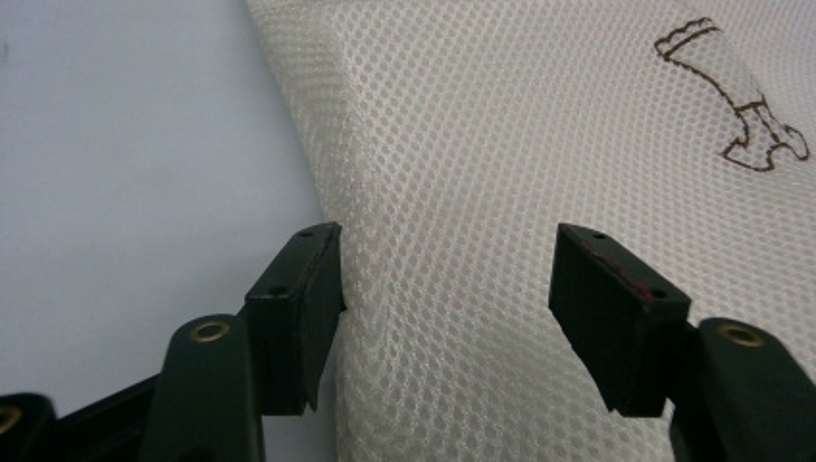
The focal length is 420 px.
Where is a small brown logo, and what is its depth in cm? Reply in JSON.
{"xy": [691, 47], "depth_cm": 18.4}
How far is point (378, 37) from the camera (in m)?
0.144
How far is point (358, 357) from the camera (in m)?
0.091
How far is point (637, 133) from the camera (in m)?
0.172
